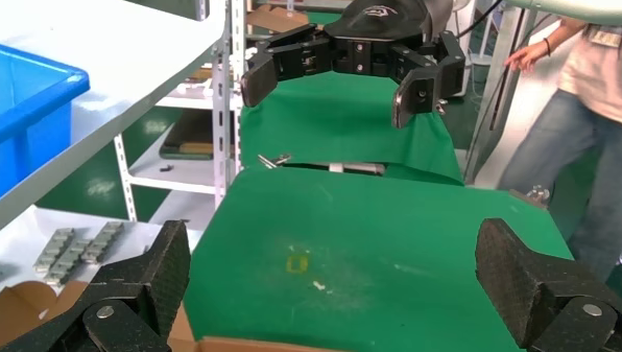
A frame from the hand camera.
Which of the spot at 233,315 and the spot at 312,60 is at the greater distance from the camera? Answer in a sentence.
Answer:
Seen from the camera, of the spot at 233,315 and the spot at 312,60 the further one is the spot at 233,315.
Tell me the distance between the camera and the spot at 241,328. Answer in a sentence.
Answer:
The picture puts the spot at 241,328 at a depth of 55.5 centimetres.
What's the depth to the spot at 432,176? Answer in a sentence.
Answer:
In this image, the depth of the spot at 432,176 is roughly 127.9 centimetres.
